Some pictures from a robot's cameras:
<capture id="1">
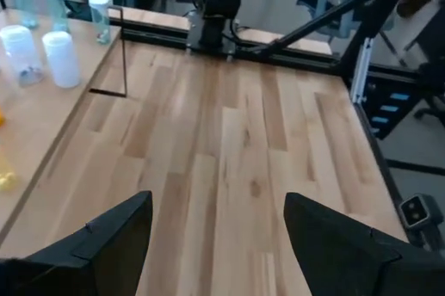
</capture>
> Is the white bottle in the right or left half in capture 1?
left
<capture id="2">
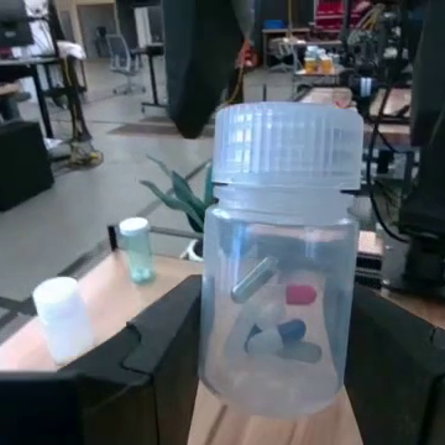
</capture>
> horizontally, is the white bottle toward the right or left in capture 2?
left
